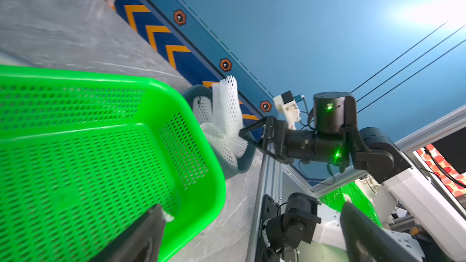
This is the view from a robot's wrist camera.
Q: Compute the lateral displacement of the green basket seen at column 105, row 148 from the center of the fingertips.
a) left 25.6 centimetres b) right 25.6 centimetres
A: a) left 25.6 centimetres
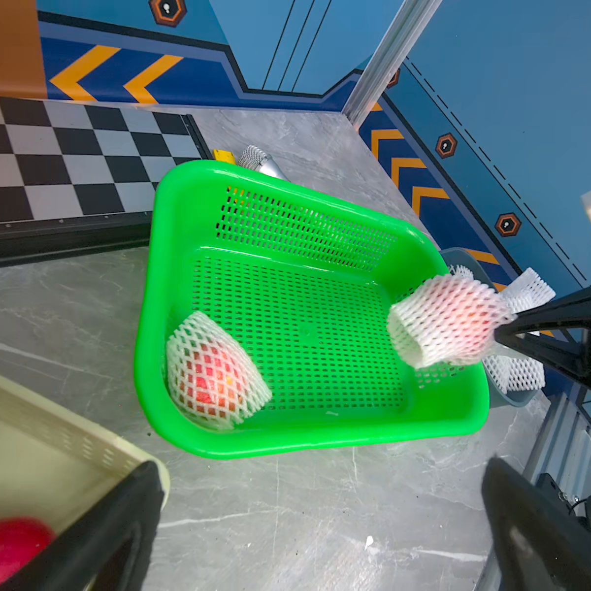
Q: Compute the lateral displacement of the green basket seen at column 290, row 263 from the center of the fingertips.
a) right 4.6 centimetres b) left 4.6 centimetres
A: b) left 4.6 centimetres
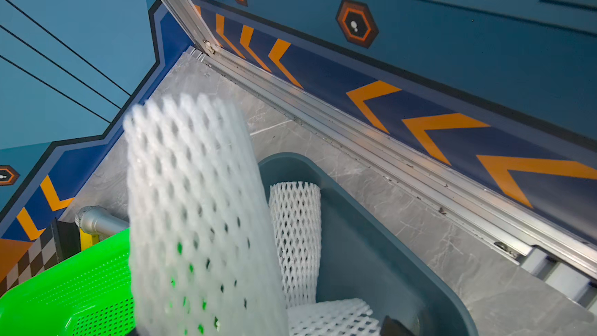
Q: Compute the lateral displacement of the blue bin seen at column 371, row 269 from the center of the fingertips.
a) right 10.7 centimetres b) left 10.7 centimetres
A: a) right 10.7 centimetres
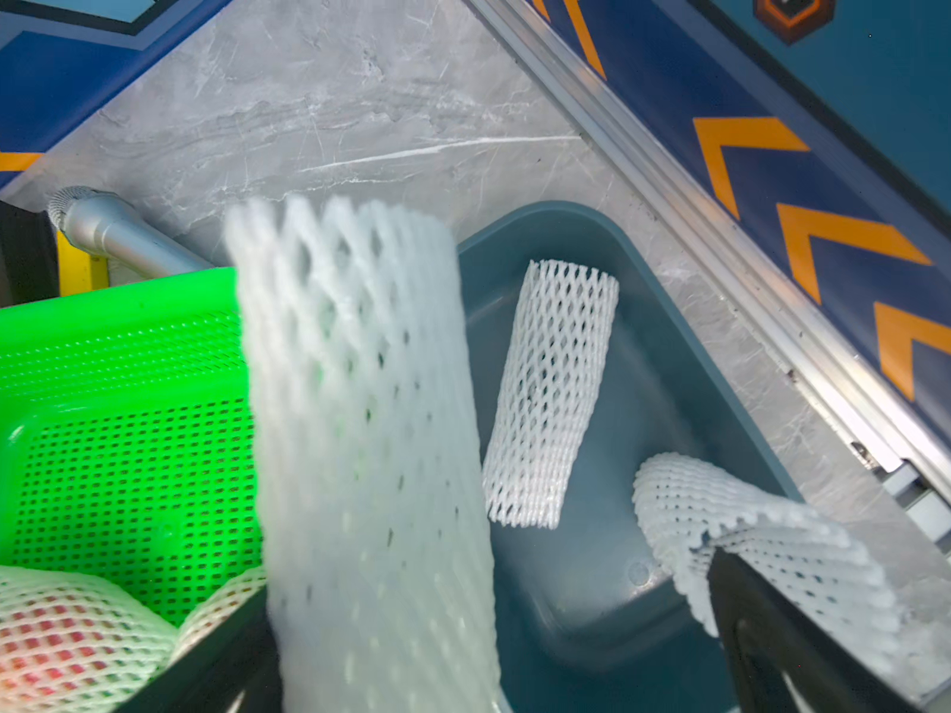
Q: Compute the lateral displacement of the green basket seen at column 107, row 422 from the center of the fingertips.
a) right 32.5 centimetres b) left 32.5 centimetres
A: b) left 32.5 centimetres
